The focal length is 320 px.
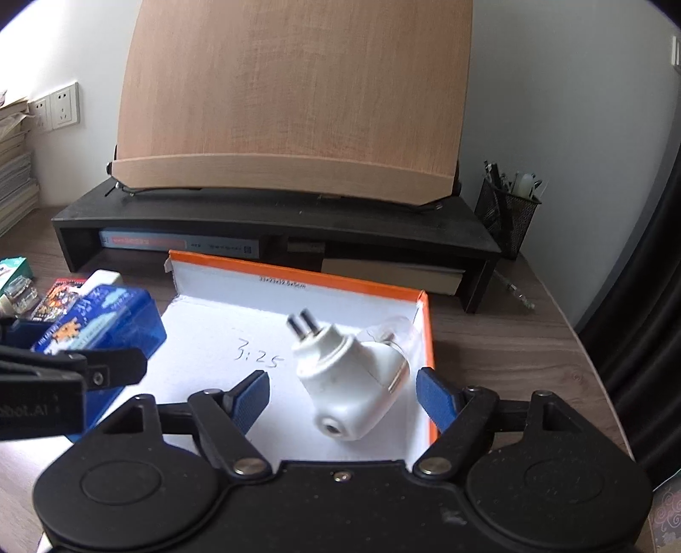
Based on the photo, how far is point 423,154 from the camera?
0.954 ft

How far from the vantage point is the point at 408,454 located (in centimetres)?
18.6

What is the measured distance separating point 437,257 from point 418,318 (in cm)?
8.9

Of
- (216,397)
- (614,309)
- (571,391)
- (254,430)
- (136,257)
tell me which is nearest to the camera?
(216,397)

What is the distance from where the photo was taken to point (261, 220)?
26.4 centimetres

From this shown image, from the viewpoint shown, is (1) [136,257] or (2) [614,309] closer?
(1) [136,257]

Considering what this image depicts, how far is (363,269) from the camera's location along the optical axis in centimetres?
31.2

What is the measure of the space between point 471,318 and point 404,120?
21.3 centimetres

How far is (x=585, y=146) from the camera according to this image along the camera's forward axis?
376 millimetres

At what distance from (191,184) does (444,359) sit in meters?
0.302

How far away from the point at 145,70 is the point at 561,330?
0.574 metres

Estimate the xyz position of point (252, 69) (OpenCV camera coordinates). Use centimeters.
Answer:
(-9.3, -23.2, 25.1)

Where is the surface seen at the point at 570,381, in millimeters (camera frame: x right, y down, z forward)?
(227, 84, 250)

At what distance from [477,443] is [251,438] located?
0.532ft

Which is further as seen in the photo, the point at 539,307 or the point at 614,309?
the point at 614,309

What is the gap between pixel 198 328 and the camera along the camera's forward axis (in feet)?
0.834

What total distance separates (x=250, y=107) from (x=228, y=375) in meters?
0.255

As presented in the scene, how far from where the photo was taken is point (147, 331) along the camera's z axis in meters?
0.143

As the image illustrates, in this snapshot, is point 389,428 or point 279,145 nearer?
point 389,428

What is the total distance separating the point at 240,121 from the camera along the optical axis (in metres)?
0.275

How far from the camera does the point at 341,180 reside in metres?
0.291

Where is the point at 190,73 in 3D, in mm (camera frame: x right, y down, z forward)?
(-164, -241, 247)

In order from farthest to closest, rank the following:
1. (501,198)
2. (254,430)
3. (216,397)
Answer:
(501,198), (254,430), (216,397)
